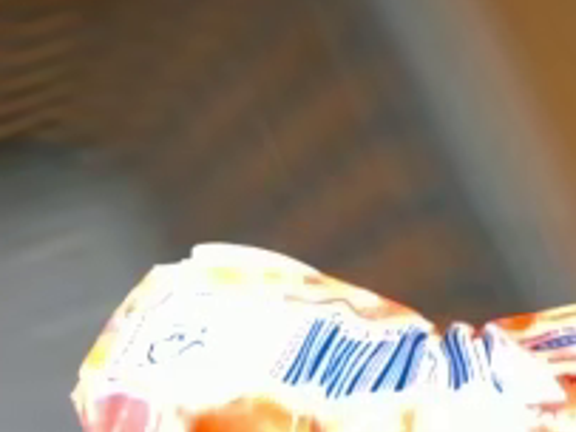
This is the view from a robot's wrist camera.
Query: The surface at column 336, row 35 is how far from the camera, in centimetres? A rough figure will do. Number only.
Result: 35
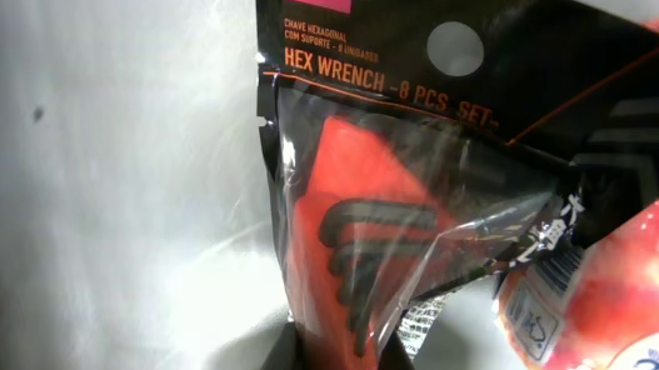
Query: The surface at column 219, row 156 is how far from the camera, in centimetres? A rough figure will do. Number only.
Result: 10
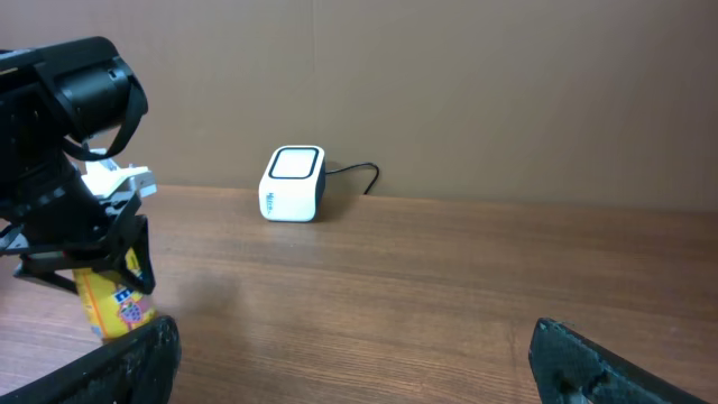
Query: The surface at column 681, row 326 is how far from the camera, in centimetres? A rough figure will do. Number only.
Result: 35
